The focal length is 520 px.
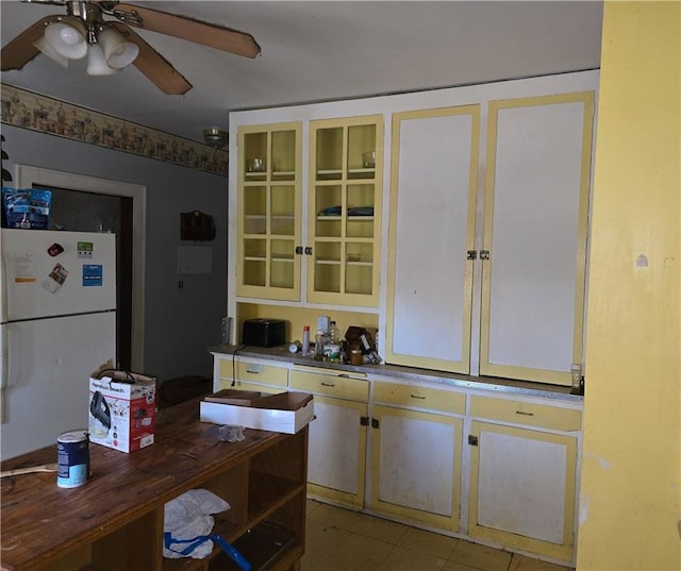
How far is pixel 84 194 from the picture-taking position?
11.9 ft

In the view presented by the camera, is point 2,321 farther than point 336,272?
No

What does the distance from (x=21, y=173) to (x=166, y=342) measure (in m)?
1.72

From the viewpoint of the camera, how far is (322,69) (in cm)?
258

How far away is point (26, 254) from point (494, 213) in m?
2.35

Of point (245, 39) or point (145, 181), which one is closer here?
point (245, 39)

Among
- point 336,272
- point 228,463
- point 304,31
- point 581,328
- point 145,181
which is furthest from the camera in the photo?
point 145,181

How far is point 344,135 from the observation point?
3090mm

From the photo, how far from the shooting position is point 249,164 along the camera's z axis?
11.2 feet

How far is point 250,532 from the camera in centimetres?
214

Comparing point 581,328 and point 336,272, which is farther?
point 336,272

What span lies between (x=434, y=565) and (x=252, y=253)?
2103 mm

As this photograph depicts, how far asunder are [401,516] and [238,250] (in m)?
1.91

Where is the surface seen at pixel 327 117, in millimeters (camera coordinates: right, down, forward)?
(-80, -1009, 3109)

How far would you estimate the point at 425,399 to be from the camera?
2836mm

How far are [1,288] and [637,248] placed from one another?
260 centimetres

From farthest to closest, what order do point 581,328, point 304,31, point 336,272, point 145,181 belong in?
point 145,181 → point 336,272 → point 581,328 → point 304,31

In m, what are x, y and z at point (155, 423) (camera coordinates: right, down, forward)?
(-0.65, 0.49, 1.84)

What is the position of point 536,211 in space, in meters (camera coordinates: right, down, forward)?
(0.99, -0.37, 2.61)

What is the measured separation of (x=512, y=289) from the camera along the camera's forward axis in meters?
2.67

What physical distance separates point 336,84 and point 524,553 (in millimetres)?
2632

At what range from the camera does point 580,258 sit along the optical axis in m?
2.53

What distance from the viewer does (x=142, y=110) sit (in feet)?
11.3
